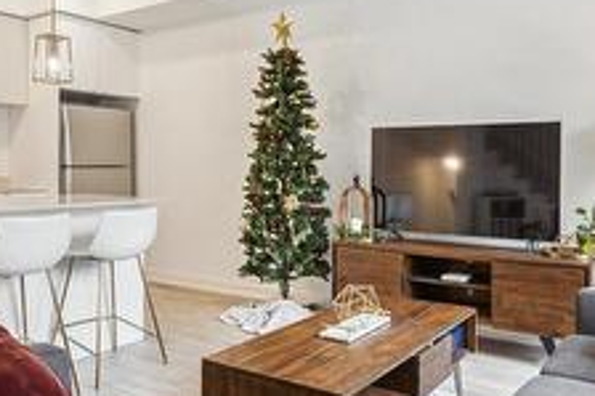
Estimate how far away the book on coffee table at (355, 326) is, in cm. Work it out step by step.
Edges: (326, 339), (387, 314)
Real span ≈ 26.7 cm
Span in pixels = √((387 - 326)² + (339 - 314)²) = 66 px
Focal length ≈ 600 px
Distance from the camera = focal length · real span / span in pixels = 600 · 26.7 / 66 = 242.7 cm
